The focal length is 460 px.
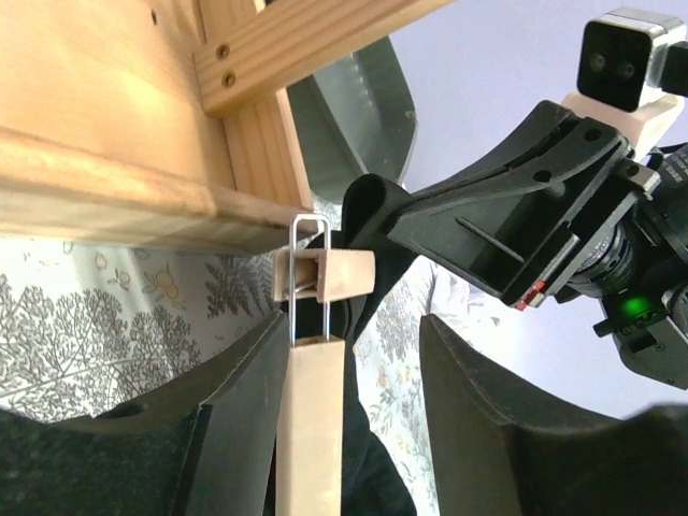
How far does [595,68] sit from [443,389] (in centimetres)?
22.4

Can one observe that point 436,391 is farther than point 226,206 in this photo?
No

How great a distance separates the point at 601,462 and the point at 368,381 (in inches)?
15.49

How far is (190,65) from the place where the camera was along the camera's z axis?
311mm

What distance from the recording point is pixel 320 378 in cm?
19.3

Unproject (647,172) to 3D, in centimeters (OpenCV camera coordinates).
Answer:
(14.6, -4.1, 21.5)

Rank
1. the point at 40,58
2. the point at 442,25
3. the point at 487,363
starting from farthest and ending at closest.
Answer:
the point at 442,25, the point at 40,58, the point at 487,363

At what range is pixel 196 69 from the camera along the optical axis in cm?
31.3

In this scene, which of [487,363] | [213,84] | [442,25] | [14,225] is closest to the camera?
[487,363]

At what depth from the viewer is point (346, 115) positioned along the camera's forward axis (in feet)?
1.894

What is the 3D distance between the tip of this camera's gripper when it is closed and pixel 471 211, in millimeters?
100

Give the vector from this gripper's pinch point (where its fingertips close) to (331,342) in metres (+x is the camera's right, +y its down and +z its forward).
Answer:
(-0.008, 0.015, 0.046)

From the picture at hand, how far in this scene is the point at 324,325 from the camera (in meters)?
0.193

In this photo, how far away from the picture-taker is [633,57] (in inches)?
8.79

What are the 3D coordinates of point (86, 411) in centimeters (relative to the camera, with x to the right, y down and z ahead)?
(-10.4, 6.2, 18.9)

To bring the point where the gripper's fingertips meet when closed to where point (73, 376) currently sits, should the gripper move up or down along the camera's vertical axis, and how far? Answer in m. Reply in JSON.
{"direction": "down", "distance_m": 0.027}

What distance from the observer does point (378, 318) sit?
0.487 m

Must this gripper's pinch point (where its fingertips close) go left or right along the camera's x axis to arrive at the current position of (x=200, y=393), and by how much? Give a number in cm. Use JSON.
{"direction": "left", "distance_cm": 2.9}

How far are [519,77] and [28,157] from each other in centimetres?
72.4

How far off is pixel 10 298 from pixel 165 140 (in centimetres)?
12.6

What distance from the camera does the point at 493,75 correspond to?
726 millimetres

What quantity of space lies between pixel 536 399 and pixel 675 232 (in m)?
0.256

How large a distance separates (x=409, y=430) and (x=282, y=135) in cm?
33.1

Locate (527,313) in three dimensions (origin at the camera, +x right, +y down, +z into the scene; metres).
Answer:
(0.312, 0.094, 0.771)

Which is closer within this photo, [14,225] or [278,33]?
[14,225]

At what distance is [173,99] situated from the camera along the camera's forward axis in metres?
0.285

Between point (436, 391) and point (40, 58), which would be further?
point (40, 58)
